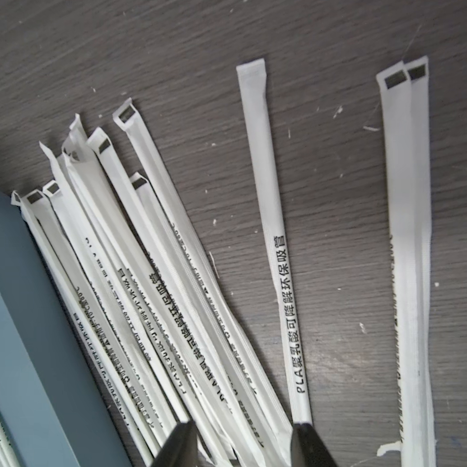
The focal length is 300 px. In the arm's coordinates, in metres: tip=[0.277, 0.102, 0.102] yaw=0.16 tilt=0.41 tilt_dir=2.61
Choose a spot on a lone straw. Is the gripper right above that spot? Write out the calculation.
Lone straw: at (282, 291)
Where the gripper would land: (305, 321)
Offset right in the image ≈ -0.012 m
Offset up in the image ≈ 0.018 m
Image right, in the arm's axes = (cos(yaw), sin(yaw)) = (cos(0.16), sin(0.16)) = (0.987, 0.159)
Image up, in the arm's axes = (-sin(yaw), cos(yaw)) = (-0.159, 0.987)
Move = offset right · image right + offset up · image up = -0.012 · (0.987, 0.159) + 0.018 · (-0.159, 0.987) = (-0.015, 0.016) m
New position = tip + move = (0.277, 0.102) + (-0.015, 0.016) = (0.262, 0.118) m
Length of the move = √((-0.015)² + 0.016²) = 0.022 m
Lined up (within 0.02 m)? 0.022 ≥ 0.02, so no
